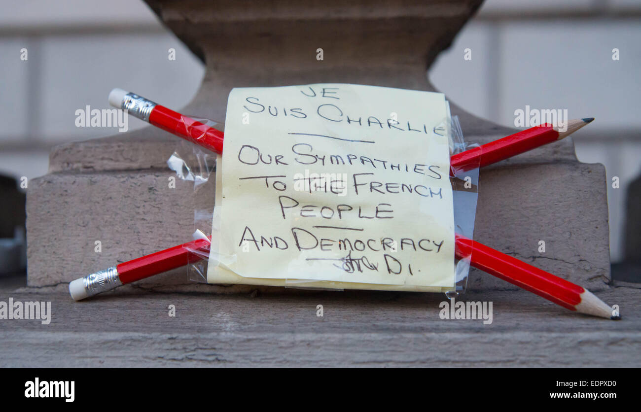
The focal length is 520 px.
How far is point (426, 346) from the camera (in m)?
0.134
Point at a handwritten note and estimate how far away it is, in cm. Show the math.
Location: (335, 189)
Opposite edges: (217, 188), (450, 191)
Size in pixels = sqrt((450 - 217)**2 + (191 - 188)**2) = 233 px
Actual size ~ 7.6 cm
Distance = focal length * actual size / size in pixels = 520 * 7.6 / 233 = 17.0 cm
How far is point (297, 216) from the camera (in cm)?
16.8
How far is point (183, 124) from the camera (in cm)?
17.3
